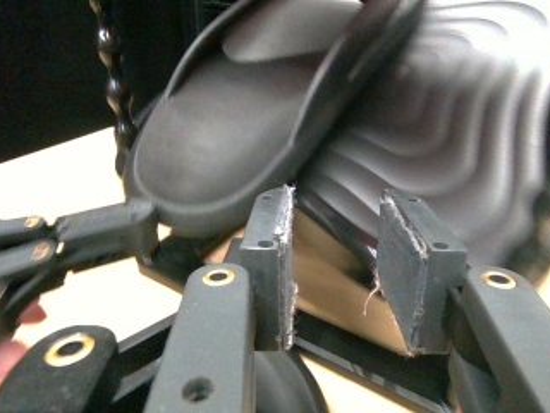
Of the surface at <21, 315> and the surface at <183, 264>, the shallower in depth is the surface at <21, 315>.
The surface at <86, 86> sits 110 cm from the camera.
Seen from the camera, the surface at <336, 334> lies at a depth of 25 cm.
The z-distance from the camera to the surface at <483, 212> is 18 cm.
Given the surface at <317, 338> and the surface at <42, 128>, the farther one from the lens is the surface at <42, 128>.
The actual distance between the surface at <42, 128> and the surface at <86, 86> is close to 16 cm.
